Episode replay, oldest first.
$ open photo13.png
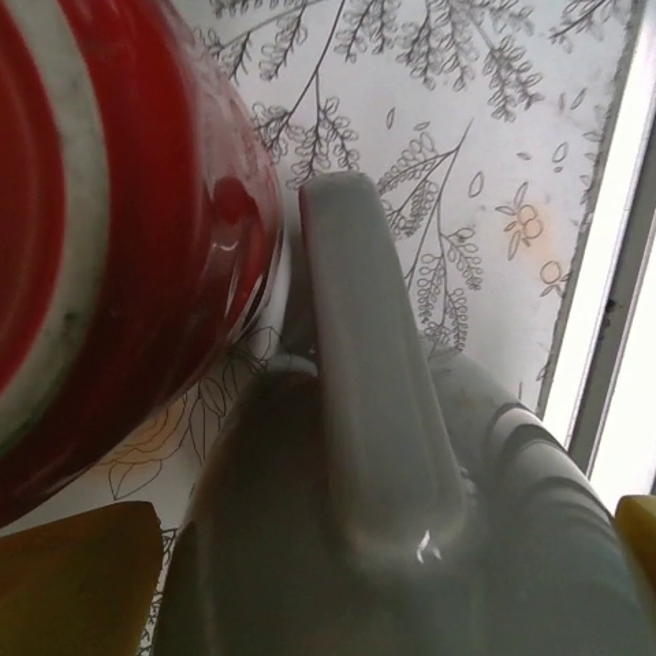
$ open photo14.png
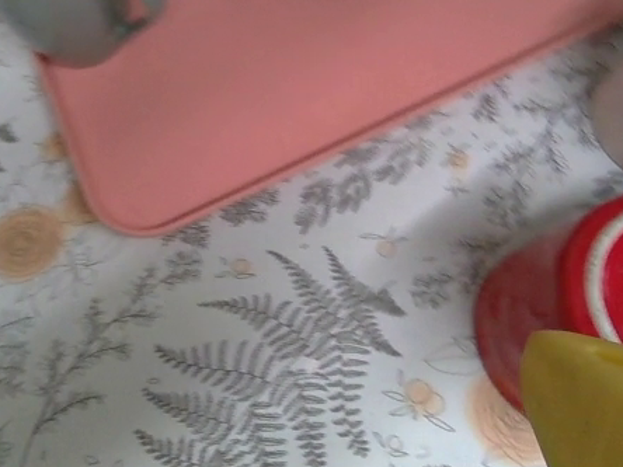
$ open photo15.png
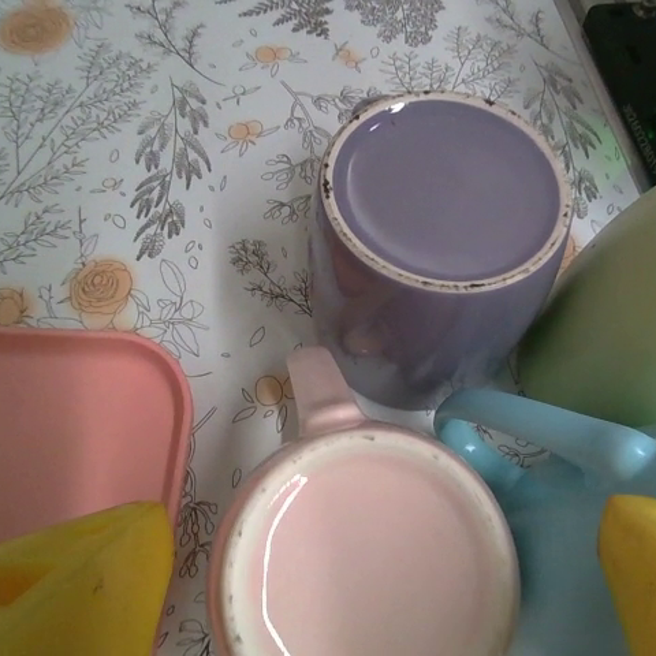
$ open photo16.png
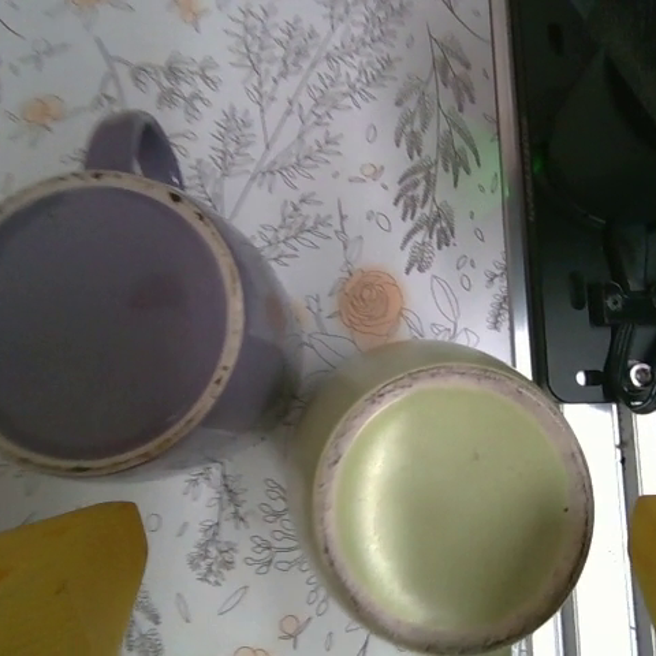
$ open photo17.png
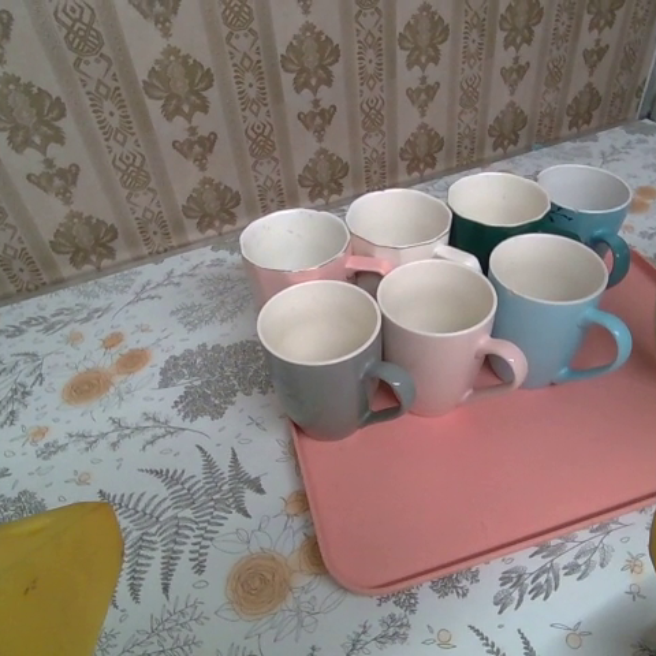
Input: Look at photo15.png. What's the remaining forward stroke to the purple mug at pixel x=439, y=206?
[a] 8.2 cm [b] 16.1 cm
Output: a
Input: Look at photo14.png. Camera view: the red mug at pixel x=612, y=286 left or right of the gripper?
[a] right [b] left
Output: a
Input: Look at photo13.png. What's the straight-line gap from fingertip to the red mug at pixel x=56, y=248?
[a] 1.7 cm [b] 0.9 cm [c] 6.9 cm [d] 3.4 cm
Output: c
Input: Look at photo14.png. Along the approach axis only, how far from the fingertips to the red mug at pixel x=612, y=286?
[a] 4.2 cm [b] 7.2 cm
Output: b
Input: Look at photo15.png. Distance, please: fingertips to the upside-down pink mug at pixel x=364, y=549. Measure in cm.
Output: 0.8 cm
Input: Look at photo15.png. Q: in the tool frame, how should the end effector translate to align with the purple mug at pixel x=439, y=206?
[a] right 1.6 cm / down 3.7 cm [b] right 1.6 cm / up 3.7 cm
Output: b
